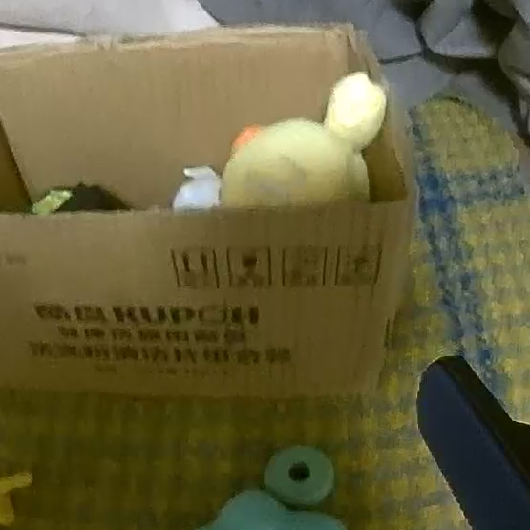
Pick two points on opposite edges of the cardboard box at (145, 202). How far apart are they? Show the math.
Physical size: about 19.6 cm
Opposite edges: (144, 41), (148, 394)
Size in pixels = sqrt((148 - 144)^2 + (394 - 41)^2) = 353 px
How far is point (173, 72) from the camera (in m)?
0.34
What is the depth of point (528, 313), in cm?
32.4
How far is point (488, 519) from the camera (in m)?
0.08
